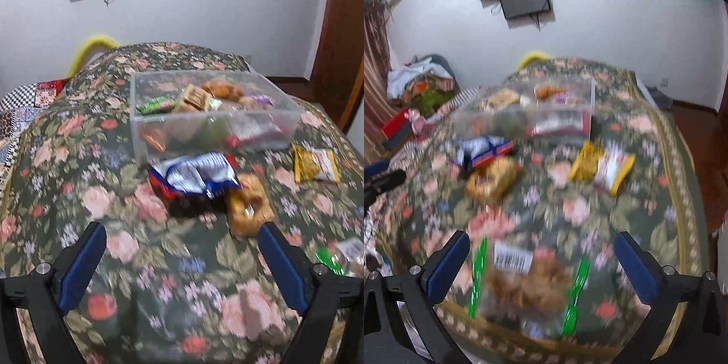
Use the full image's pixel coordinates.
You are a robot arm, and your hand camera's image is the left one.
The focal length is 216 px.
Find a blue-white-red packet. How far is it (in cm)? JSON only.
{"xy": [194, 174], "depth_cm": 22.3}
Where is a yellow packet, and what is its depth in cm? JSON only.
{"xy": [315, 164], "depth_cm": 28.2}
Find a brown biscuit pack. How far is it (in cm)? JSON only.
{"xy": [247, 207], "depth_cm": 21.0}
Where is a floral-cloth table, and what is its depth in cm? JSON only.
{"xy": [127, 206], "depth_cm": 24.2}
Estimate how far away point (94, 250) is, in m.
0.096
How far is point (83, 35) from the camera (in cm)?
118.8
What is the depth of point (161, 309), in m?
0.157
